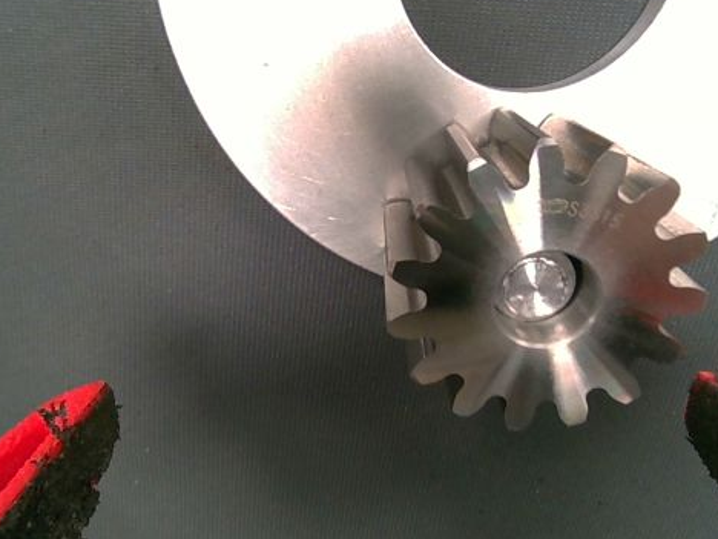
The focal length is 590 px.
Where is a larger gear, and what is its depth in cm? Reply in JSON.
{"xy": [536, 248], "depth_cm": 8.9}
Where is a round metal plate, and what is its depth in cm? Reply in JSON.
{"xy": [315, 82], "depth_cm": 10.9}
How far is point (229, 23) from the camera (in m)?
0.105
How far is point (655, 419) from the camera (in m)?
0.147
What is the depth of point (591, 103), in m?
0.111
